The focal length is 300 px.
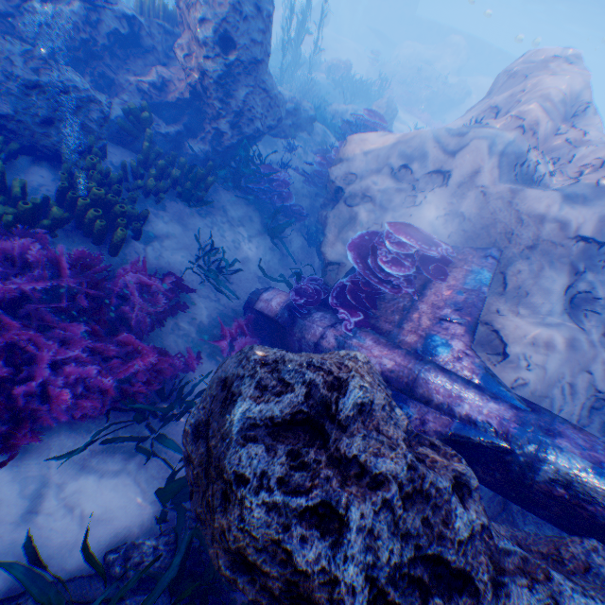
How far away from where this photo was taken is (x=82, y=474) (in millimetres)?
3402

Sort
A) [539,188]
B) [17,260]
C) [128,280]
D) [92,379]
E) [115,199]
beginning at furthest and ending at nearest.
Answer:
[539,188] → [115,199] → [128,280] → [17,260] → [92,379]

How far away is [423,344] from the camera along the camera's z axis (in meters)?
4.12

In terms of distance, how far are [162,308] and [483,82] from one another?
3385 cm

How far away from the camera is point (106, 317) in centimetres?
441

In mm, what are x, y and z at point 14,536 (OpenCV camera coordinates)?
(-2628, 2136, 2762)

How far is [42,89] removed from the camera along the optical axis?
16.4ft

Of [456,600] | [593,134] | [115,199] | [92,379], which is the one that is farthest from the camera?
[593,134]

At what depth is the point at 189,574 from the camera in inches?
121

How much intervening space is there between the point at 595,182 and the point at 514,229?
147cm

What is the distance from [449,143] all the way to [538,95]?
3943mm

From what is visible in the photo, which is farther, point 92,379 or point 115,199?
point 115,199

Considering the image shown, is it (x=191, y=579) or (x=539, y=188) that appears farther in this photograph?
(x=539, y=188)

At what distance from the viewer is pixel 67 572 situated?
281cm

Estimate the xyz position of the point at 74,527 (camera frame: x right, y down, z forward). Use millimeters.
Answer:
(-2304, 2266, 3053)

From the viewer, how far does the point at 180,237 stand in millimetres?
6488

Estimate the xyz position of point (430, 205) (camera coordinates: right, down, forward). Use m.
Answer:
(2.72, -2.06, 6.43)

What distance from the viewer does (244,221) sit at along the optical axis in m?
8.05

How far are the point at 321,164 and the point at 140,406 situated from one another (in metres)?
8.33

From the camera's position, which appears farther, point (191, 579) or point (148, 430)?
point (148, 430)

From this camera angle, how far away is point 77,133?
549 centimetres

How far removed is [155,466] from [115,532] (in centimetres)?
77

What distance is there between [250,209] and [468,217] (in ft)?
17.7
